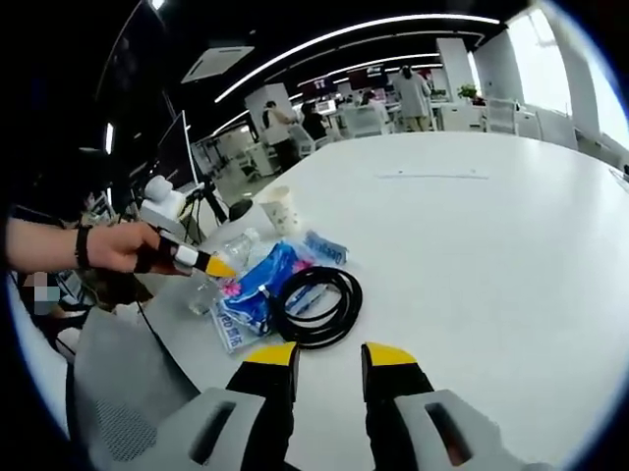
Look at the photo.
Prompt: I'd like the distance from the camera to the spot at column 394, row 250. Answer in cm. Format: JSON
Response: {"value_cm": 28.6}

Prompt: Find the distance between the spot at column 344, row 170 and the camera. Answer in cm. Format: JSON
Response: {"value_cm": 63.4}

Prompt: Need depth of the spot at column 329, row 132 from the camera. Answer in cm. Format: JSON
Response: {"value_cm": 283.8}

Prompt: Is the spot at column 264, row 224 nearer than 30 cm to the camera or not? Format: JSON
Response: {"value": false}

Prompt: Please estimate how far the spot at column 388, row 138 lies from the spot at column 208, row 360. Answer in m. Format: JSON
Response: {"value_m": 1.033}

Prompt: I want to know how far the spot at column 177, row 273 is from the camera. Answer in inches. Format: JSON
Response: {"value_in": 10.2}

